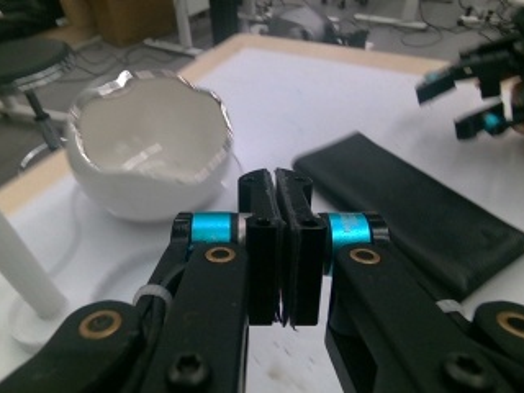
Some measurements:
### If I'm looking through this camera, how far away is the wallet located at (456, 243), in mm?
Close to 268 millimeters.

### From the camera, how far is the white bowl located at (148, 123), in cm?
Depth: 33.2 centimeters.

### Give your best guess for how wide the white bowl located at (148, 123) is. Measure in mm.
The white bowl located at (148, 123): about 120 millimeters.

